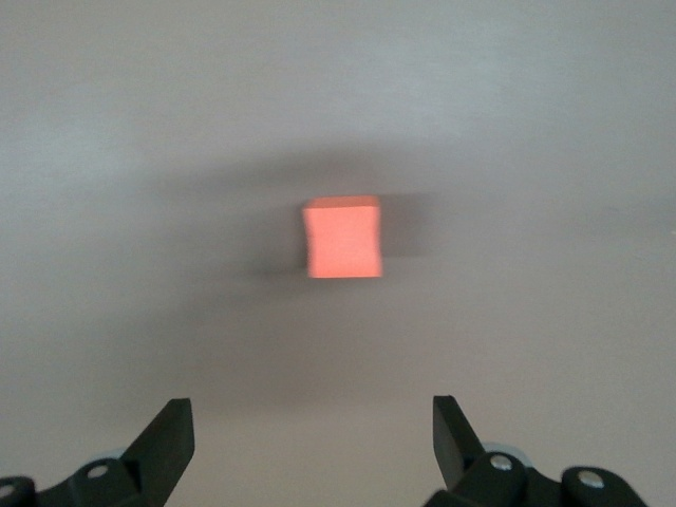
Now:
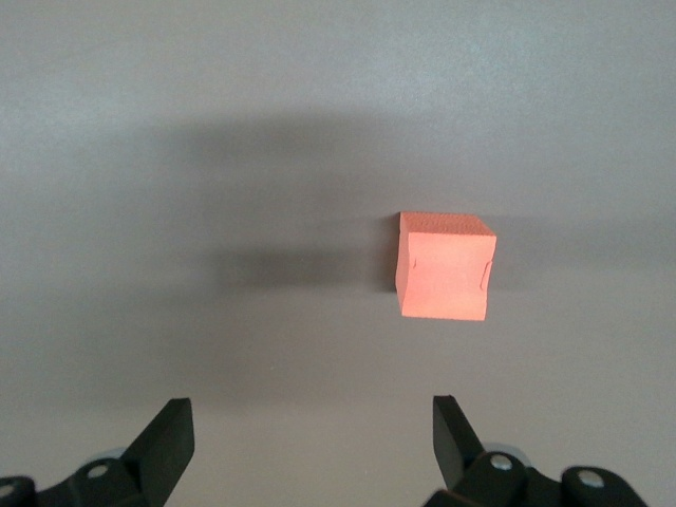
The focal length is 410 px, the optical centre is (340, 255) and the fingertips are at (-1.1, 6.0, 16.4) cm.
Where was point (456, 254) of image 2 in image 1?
[348, 221]
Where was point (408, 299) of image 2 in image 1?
[315, 261]
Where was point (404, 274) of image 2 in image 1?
[310, 244]
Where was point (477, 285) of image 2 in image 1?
[369, 245]
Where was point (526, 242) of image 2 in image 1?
[415, 214]
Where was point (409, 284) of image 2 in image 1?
[314, 250]
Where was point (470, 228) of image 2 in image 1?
[358, 202]
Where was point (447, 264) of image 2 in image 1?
[342, 230]
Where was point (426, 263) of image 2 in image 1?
[325, 232]
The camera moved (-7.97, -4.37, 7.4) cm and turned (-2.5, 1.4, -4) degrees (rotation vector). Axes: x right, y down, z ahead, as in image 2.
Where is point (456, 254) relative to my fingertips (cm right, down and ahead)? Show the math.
In image 1: (348, 221)
Lens distortion: small
With the camera's turn undone = (348, 221) rotated by (2.5, -1.4, 4) degrees = (341, 203)
Parallax in x = 341 - 456 = -115 px
Pixels from centre = 341 - 340 = 1 px
Depth = (focal length * move right - pixels from centre * move ahead) / parallax = (410 * (-7.97) - 1 * 7.4) / (-115) = (-3267.7 - 7.4) / (-115) = -3275.1 / (-115) = 28.5 cm
Right of the camera = (x - centre x) * depth / focal length = (456 - 340) * 28.5 / 410 = 8.1 cm
Down from the camera = (y - centre y) * depth / focal length = (254 - 255) * 28.5 / 410 = -0.1 cm
Offset = (right, down, depth) - fingertips = (8.1, -0.1, 28.5) - (-1.1, 6.0, 16.4) = (9.2, -6.1, 12.1) cm
If I closed now, would that point be between the fingertips? no
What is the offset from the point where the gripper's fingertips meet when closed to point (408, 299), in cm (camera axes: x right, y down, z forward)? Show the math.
In image 1: (315, 261)
Lens distortion: small
With the camera's turn undone = (315, 261) rotated by (2.5, -1.4, 4) degrees = (305, 241)
Parallax in x = 305 - 408 = -103 px
Pixels from centre = 305 - 340 = -35 px
Depth = (focal length * move right - pixels from centre * move ahead) / parallax = (410 * (-7.97) - (-35) * 7.4) / (-103) = (-3267.7 - (-259)) / (-103) = -3008.7 / (-103) = 29.2 cm
Right of the camera = (x - centre x) * depth / focal length = (408 - 340) * 29.2 / 410 = 4.8 cm
Down from the camera = (y - centre y) * depth / focal length = (299 - 255) * 29.2 / 410 = 3.1 cm
Offset = (right, down, depth) - fingertips = (4.8, 3.1, 29.2) - (-1.1, 6.0, 16.4) = (5.9, -2.9, 12.8) cm
If I closed now, would that point be between the fingertips? no
